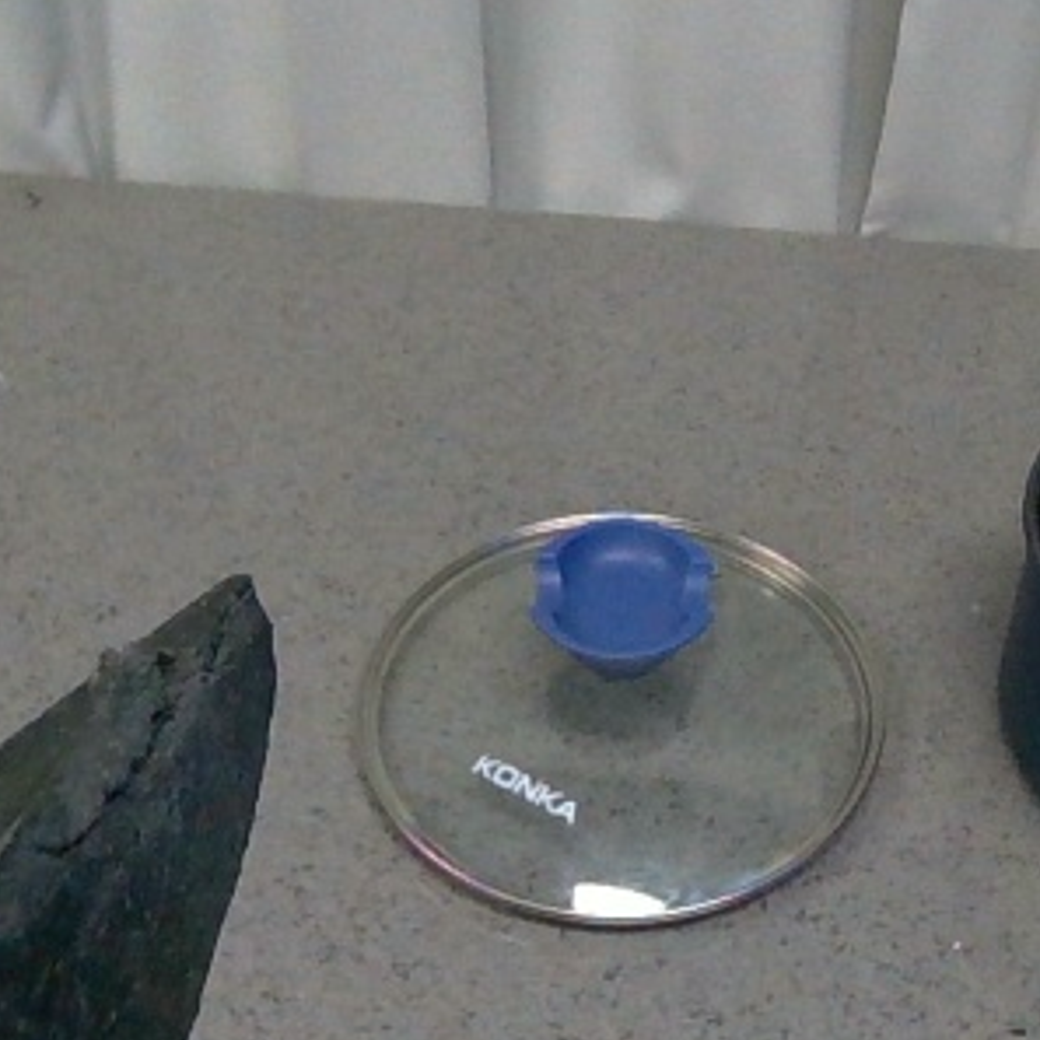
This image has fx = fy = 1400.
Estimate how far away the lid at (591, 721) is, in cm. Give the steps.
Physical size ≈ 16.7 cm
Opposite edges: (362, 721), (880, 721)
Size in pixels = 880 − 362 = 518 px
Distance = focal length × physical size / size in pixels = 1400 × 16.7 / 518 = 45.1 cm
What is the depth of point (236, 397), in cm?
59.3
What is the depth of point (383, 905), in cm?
39.3
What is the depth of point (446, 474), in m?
0.56
